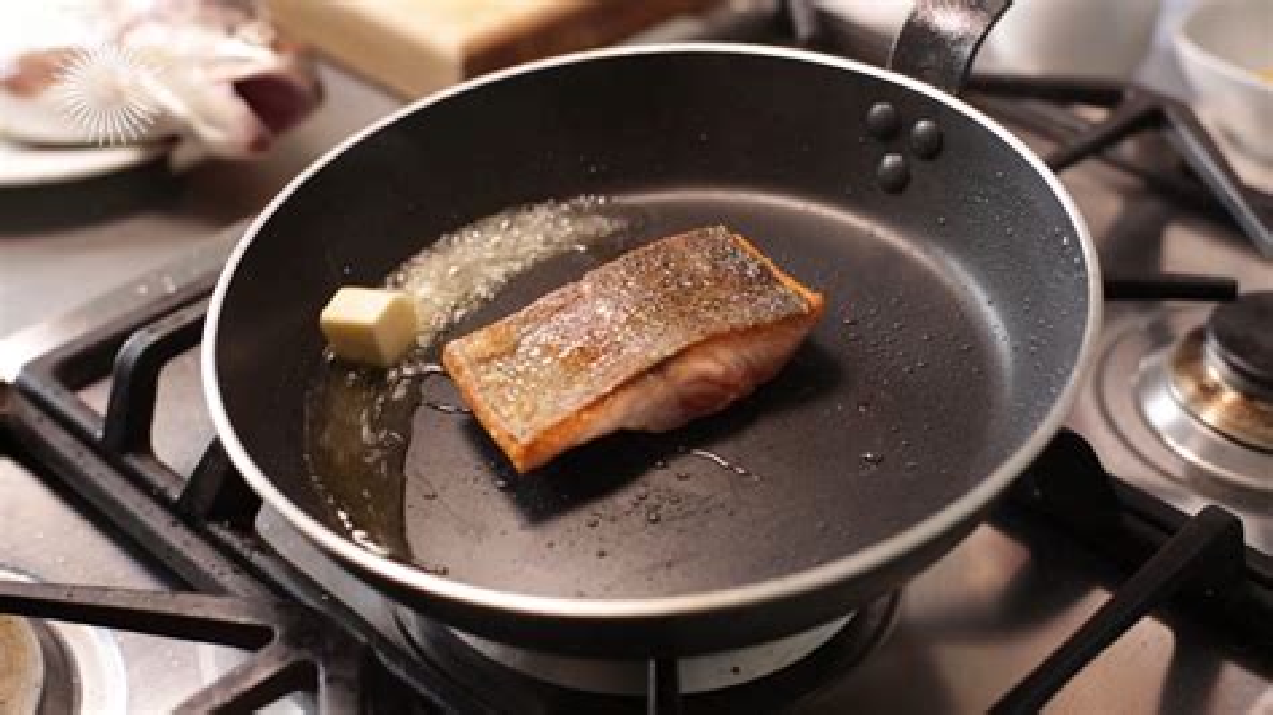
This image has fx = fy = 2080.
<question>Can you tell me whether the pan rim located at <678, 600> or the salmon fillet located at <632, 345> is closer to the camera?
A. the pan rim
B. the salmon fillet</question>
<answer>A.</answer>
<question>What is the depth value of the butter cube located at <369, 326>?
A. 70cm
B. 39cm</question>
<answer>A.</answer>
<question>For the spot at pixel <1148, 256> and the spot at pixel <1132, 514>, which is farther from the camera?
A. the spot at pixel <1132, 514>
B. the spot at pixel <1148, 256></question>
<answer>B.</answer>
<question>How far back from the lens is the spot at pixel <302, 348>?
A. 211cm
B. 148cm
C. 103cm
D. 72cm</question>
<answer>D.</answer>
